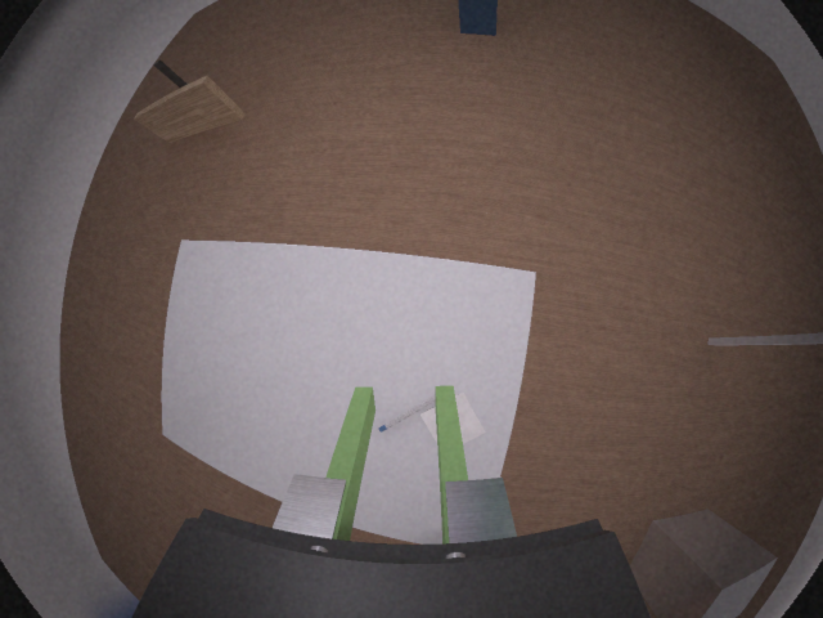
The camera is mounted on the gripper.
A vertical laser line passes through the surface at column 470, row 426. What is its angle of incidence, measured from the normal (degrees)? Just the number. 0
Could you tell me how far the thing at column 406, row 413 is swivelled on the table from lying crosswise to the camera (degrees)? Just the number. 33
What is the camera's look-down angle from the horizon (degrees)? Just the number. 80
